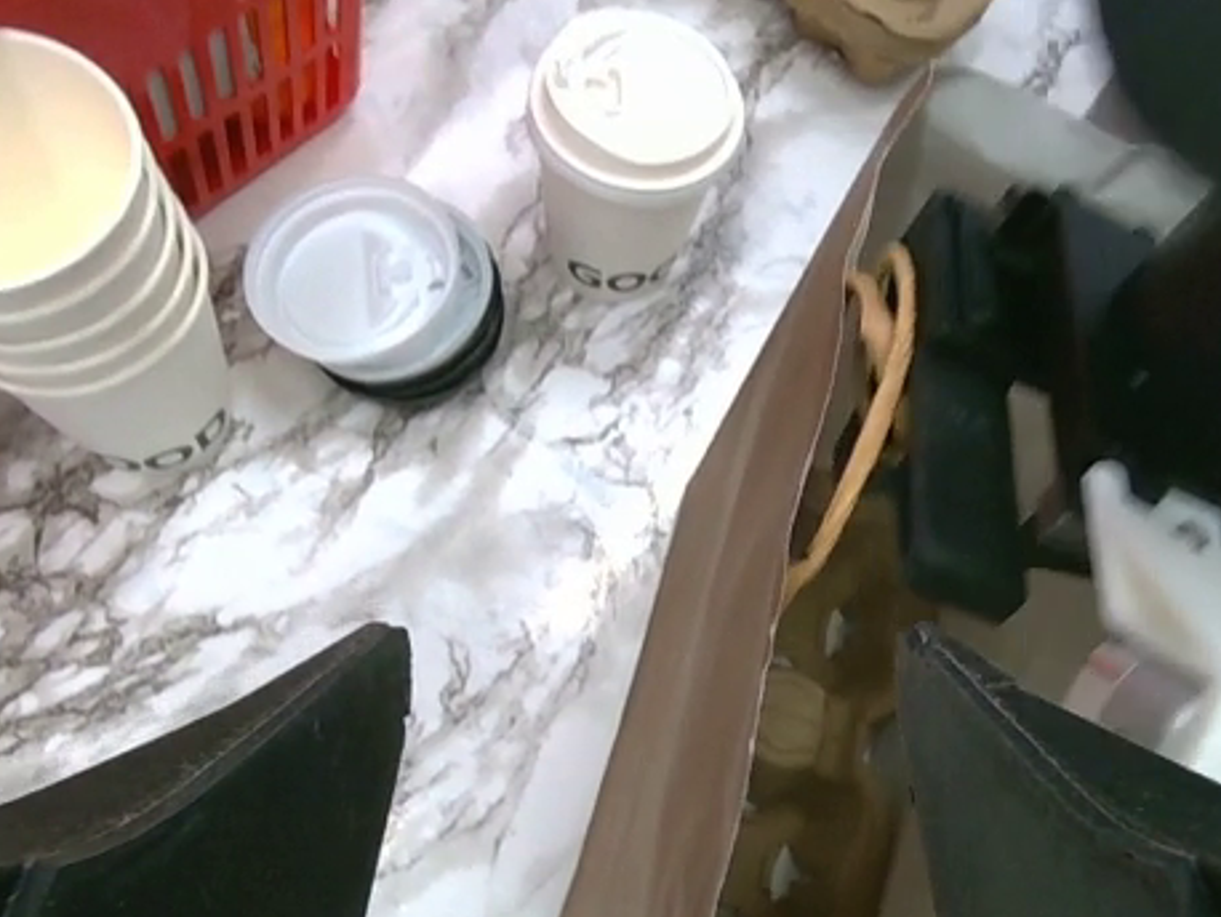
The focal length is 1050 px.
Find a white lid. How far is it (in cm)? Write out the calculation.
Pixel: (635, 91)
Opposite edges: (534, 98), (742, 98)
Span in pixels = 742 − 534 = 208 px
Physical span ≈ 8.4 cm
Distance from the camera = focal length × physical span / span in pixels = 1050 × 8.4 / 208 = 42.4 cm
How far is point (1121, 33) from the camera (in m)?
0.10
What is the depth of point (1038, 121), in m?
0.25
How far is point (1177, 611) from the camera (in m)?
0.14
